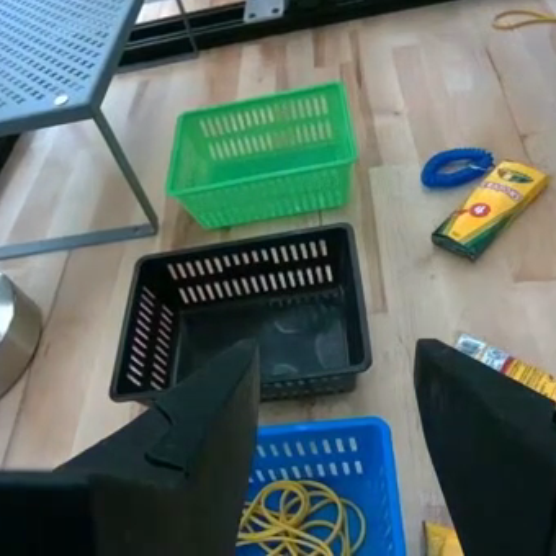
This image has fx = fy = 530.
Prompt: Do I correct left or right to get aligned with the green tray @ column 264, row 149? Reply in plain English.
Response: To line up with the green tray, the gripper must shift left.

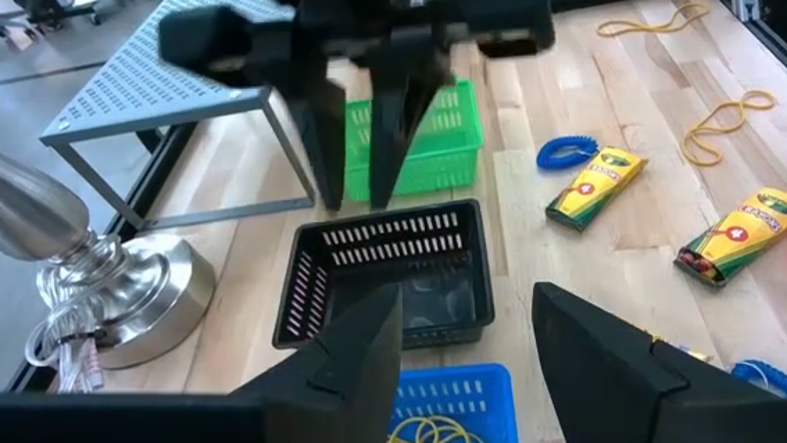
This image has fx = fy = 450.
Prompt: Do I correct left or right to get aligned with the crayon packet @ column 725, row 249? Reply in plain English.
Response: To line up with the crayon packet @ column 725, row 249, the gripper must shift right.

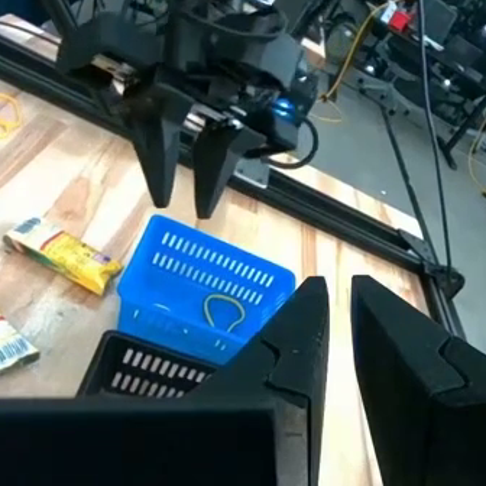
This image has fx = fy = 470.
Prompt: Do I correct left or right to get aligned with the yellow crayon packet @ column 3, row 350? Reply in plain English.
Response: To line up with the yellow crayon packet @ column 3, row 350, the gripper must shift left.

